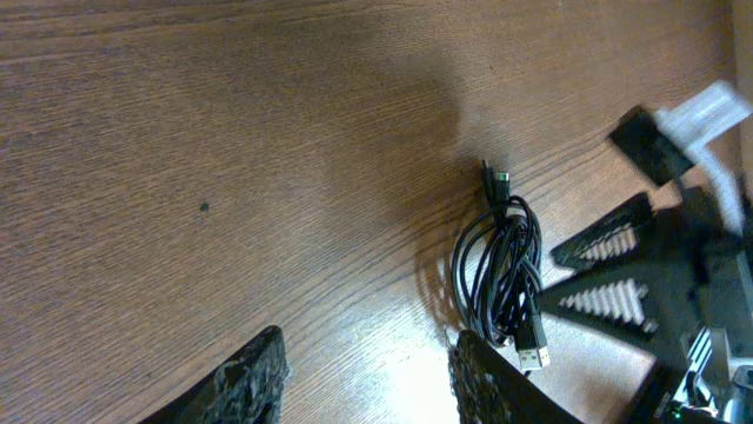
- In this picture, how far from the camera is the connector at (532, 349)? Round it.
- 10 inches
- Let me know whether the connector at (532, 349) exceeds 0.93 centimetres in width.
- yes
